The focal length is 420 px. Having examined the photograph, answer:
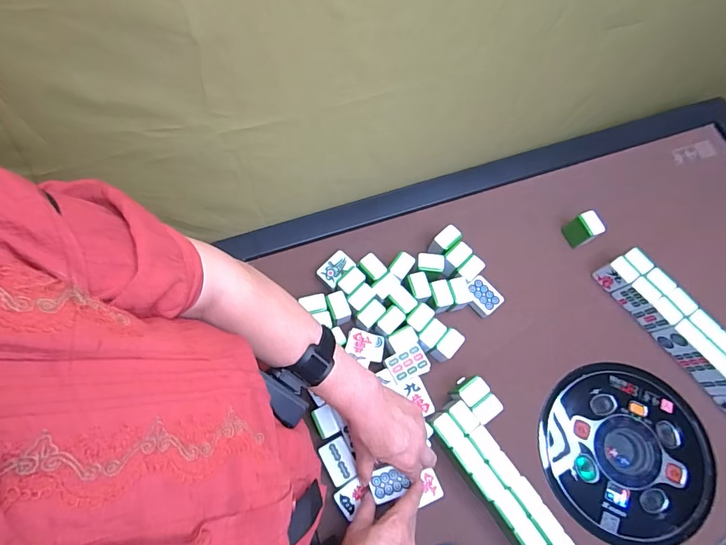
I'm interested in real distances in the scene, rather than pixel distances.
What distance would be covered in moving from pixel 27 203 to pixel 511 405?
1.901 feet

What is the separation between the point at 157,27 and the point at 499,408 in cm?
55.1

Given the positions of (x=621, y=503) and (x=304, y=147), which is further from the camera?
(x=621, y=503)

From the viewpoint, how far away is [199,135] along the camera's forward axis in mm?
437

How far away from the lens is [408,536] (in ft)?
1.46

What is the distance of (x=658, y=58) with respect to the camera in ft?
2.02

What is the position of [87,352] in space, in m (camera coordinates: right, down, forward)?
(-0.147, 0.043, 0.214)

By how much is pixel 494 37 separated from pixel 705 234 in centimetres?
51.2

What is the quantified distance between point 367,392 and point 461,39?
398 mm

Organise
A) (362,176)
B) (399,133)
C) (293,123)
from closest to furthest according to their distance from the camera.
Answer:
(293,123), (399,133), (362,176)

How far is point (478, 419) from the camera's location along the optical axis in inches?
21.54

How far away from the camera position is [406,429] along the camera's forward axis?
1.538 ft

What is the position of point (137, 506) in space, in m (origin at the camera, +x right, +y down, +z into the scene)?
(-0.123, 0.127, 0.218)

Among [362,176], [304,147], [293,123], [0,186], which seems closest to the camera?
[0,186]

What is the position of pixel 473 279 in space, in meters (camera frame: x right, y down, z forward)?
(0.159, 0.011, 0.620)

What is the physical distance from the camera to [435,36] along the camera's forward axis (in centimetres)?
45.5

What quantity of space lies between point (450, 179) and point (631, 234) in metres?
0.31

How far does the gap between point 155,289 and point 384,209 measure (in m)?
0.45

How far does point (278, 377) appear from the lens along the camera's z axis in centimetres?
41.7

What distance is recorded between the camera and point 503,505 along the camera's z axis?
0.52 metres

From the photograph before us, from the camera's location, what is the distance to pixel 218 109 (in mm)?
415

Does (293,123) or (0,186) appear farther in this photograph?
(293,123)

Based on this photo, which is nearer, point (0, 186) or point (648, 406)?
point (0, 186)
